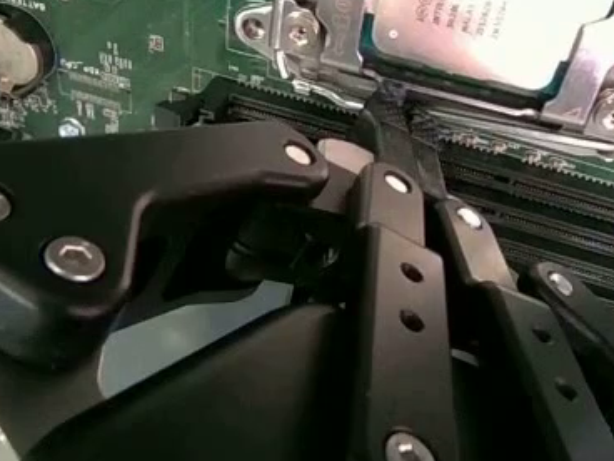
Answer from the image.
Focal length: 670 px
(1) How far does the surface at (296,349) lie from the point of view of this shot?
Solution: roughly 8.1 centimeters
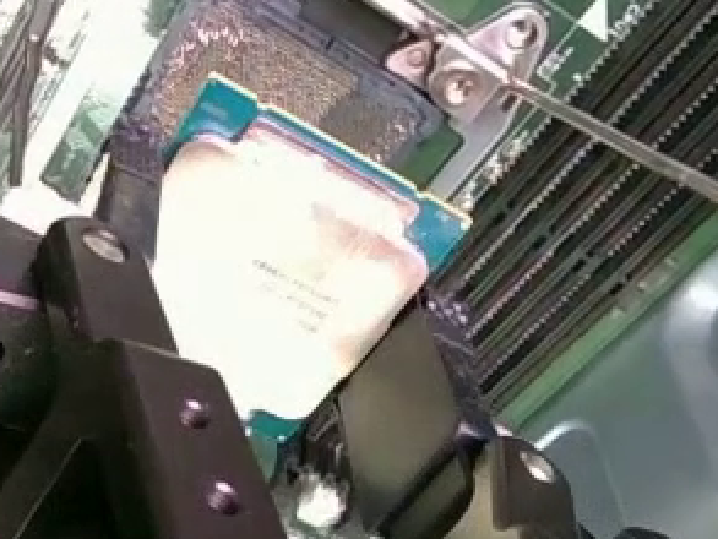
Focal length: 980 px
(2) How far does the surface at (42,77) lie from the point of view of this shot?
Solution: roughly 17.6 centimeters
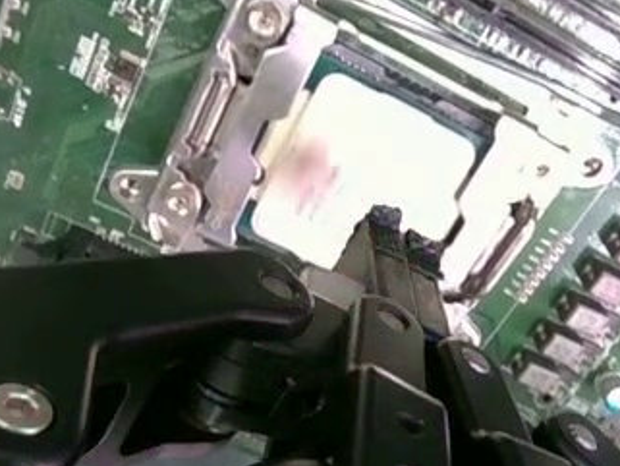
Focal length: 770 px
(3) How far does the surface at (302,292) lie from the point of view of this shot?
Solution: roughly 11.5 centimeters
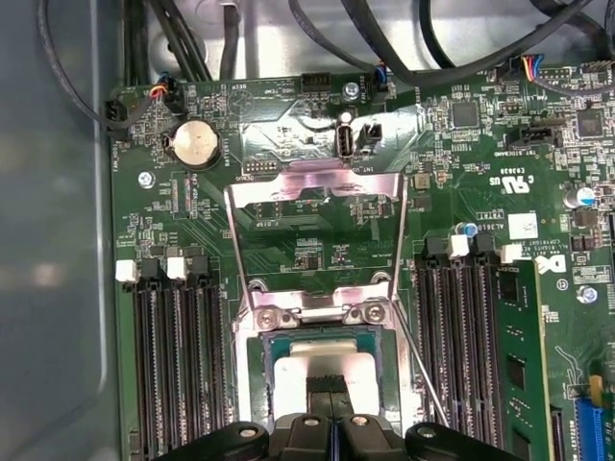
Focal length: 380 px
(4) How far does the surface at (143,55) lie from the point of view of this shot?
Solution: roughly 18.9 centimeters
